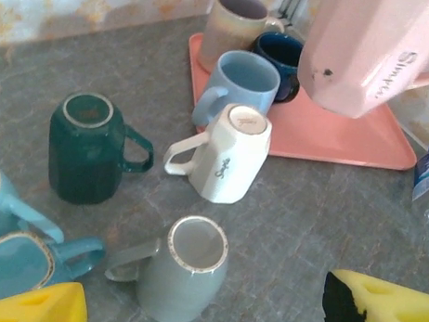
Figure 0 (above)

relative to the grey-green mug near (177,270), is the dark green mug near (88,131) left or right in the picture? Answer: left
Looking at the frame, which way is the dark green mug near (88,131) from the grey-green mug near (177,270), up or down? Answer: up
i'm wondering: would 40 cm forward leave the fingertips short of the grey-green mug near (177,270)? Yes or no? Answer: No.
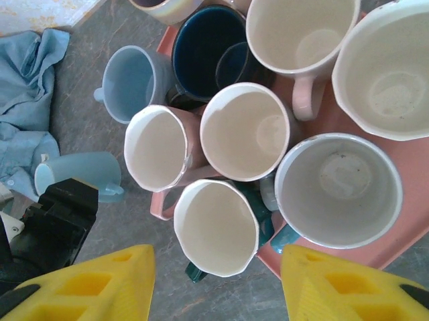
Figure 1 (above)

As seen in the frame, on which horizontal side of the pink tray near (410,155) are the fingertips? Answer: left
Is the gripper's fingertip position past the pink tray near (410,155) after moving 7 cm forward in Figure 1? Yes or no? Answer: No.
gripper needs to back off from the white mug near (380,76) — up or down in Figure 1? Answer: down
